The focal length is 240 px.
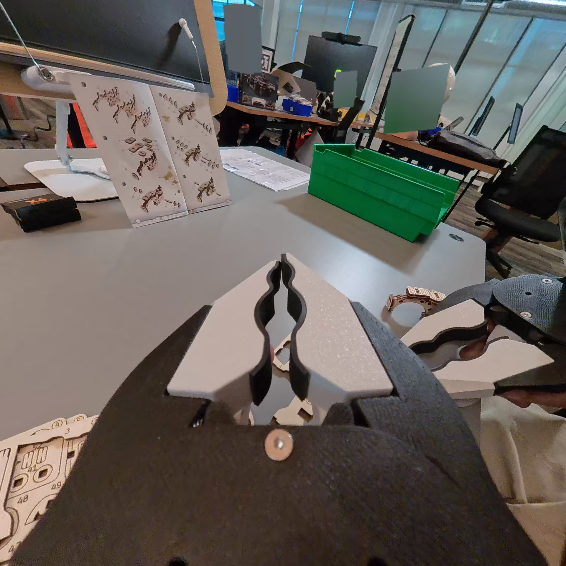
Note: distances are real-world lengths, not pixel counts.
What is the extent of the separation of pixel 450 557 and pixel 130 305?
0.814 feet

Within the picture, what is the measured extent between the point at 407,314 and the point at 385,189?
275 millimetres

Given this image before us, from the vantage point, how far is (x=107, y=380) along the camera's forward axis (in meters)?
0.167

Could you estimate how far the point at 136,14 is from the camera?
0.295 m

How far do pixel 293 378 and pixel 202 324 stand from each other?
38mm

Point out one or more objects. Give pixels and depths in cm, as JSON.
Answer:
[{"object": "green bin", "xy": [376, 187], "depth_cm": 46.8}, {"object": "white stand", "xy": [67, 171], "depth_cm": 38.7}, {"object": "black box", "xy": [39, 211], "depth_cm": 26.3}]

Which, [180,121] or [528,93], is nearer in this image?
[180,121]

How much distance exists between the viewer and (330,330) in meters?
0.083

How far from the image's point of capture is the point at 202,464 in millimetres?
47

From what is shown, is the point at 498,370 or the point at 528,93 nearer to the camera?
the point at 498,370

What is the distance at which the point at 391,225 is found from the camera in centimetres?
48.6

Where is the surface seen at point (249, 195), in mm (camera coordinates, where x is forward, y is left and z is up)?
(489, 70, 181)

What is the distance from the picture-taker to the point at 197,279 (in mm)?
265

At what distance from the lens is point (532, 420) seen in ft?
0.728

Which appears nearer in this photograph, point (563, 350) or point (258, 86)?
point (563, 350)

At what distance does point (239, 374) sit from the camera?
0.068 metres

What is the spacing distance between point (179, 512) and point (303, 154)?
3.649 meters

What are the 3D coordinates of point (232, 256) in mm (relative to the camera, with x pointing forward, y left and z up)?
(311, 67, 34)
